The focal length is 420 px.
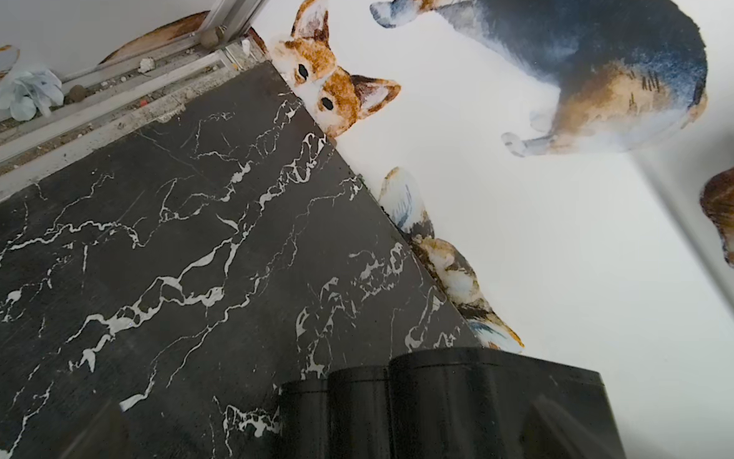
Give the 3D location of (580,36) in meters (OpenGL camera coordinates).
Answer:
(0.189, 0.163, -0.380)

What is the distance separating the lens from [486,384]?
0.23 m

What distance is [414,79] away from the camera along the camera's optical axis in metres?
0.46

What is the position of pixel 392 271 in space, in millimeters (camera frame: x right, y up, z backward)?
(28, -45, -503)

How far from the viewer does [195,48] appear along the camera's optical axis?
462 millimetres

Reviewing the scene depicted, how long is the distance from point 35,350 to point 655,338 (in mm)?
590

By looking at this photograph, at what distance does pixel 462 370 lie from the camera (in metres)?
0.23

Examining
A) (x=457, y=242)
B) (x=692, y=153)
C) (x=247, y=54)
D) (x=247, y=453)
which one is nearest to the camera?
(x=247, y=453)

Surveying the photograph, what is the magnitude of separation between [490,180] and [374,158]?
0.14 metres

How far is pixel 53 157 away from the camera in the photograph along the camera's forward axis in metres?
0.28

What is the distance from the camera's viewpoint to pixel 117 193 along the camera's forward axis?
0.30 meters

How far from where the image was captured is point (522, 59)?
1.339 ft

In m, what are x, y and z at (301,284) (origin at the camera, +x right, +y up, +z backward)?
(-0.064, -0.047, -0.400)

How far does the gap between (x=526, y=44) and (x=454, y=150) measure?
0.13 metres

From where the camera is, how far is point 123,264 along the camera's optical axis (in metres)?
0.29

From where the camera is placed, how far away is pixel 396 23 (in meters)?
0.43

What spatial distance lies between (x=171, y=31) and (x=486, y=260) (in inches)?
17.70

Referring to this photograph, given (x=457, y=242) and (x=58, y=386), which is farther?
(x=457, y=242)

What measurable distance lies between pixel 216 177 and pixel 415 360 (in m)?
0.24

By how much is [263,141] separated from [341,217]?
4.59 inches

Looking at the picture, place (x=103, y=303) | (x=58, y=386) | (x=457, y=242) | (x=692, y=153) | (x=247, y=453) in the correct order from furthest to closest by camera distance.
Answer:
(x=457, y=242) → (x=692, y=153) → (x=247, y=453) → (x=103, y=303) → (x=58, y=386)

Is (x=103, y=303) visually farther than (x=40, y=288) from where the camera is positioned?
Yes

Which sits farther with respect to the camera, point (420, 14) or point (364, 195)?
point (364, 195)
